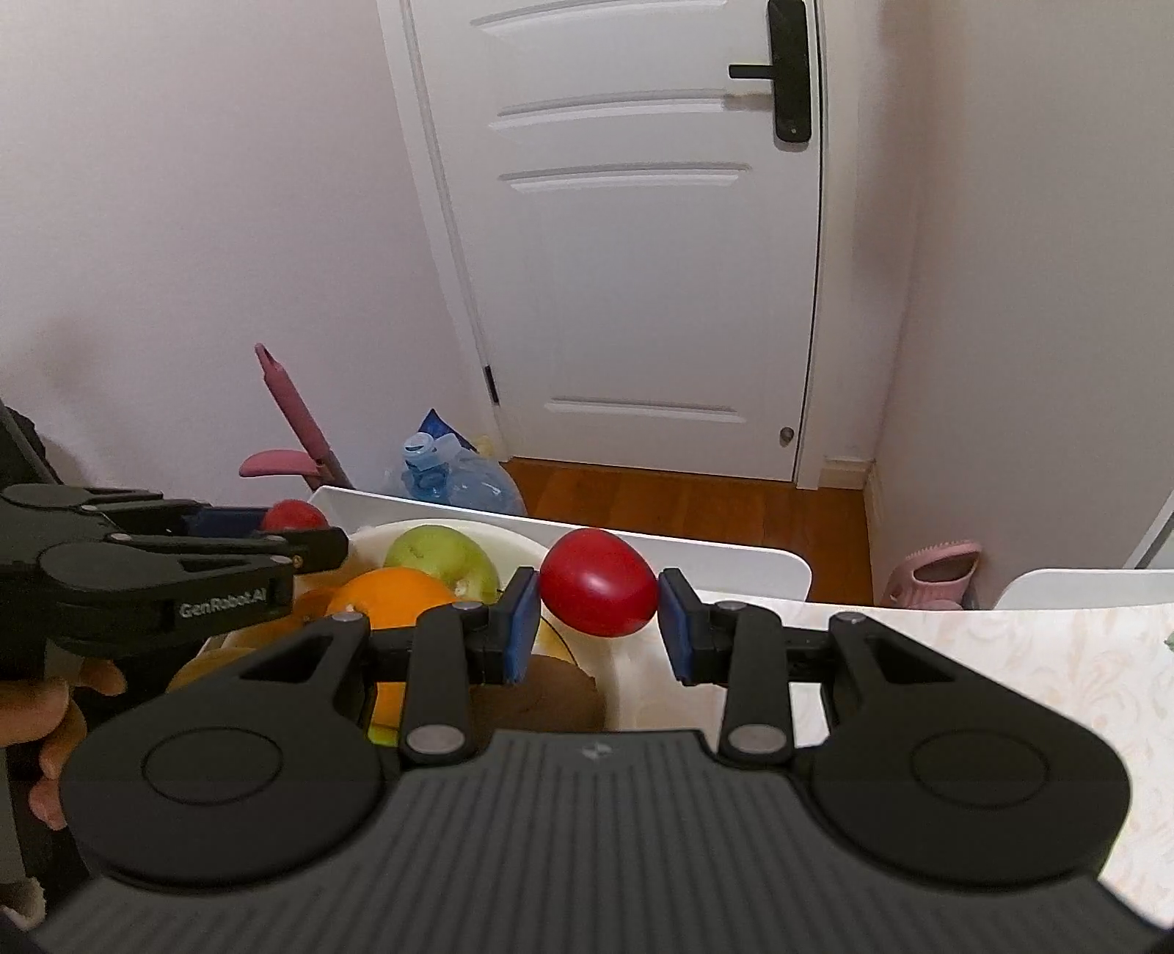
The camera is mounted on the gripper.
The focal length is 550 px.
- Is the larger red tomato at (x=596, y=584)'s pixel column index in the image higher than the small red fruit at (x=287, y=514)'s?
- Yes.
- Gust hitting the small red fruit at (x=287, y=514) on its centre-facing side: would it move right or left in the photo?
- Left.
